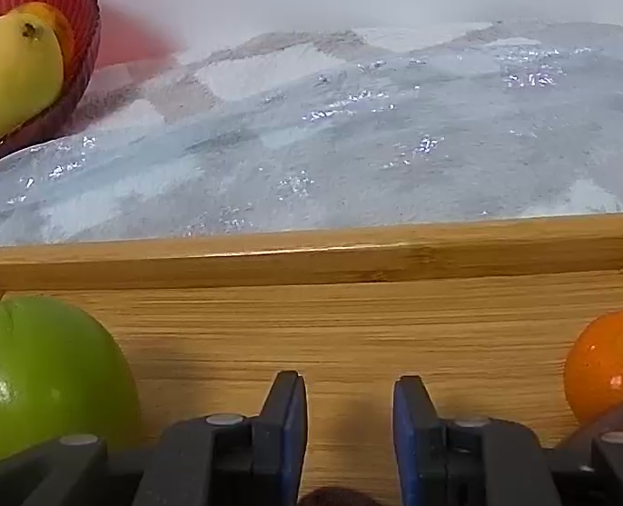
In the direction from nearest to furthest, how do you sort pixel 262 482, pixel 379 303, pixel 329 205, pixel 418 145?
pixel 262 482 < pixel 379 303 < pixel 329 205 < pixel 418 145

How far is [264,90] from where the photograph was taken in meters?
0.438

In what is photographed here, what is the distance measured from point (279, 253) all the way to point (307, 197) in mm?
77

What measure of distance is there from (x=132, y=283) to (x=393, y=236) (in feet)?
0.351

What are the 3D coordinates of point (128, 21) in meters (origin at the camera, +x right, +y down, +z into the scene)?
(-0.168, -0.208, 0.573)

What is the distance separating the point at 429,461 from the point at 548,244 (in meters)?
0.140

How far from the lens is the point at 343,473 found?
0.611ft

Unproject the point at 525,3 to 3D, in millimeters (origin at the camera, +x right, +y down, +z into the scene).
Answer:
(171, -201, 500)

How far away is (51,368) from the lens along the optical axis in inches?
6.71

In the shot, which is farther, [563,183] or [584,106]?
[584,106]

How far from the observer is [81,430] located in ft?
0.560

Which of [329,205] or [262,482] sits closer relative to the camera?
[262,482]

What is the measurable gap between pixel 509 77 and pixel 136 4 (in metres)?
0.350

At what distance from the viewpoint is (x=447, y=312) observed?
0.730 feet

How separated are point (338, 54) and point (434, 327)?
315mm

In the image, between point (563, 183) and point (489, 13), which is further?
point (489, 13)

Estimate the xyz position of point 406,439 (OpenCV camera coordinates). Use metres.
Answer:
(0.015, 0.031, 0.107)

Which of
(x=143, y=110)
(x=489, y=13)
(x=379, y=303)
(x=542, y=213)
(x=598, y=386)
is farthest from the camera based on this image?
(x=489, y=13)

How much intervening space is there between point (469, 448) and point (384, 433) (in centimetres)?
9.8

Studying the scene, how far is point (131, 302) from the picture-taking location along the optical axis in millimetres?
262

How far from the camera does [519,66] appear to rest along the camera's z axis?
0.383 meters

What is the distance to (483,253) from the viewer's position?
226 millimetres

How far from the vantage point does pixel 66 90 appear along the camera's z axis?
17.24 inches
